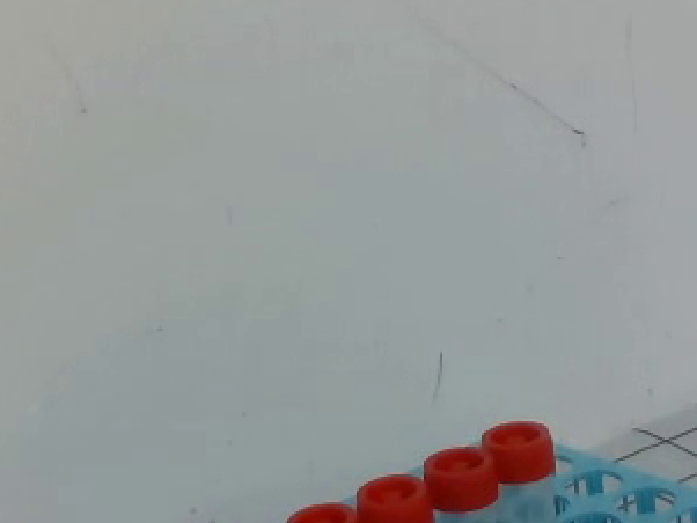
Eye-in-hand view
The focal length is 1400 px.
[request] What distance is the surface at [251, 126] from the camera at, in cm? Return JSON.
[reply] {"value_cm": 68.2}
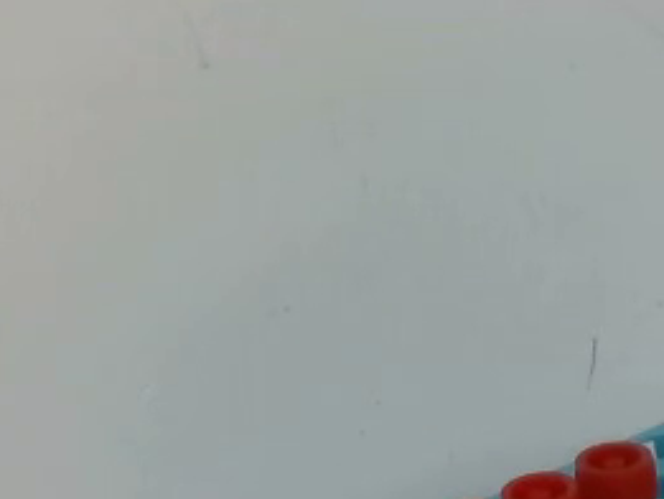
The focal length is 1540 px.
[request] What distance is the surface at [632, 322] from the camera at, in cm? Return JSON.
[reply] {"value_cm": 75.8}
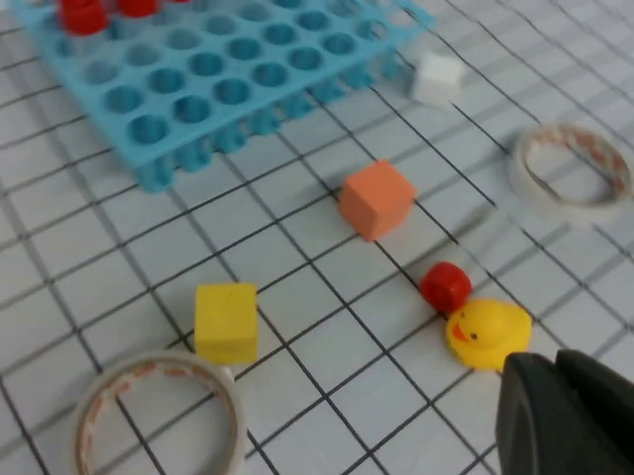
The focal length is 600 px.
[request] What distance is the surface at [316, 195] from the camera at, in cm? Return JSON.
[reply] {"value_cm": 43.5}
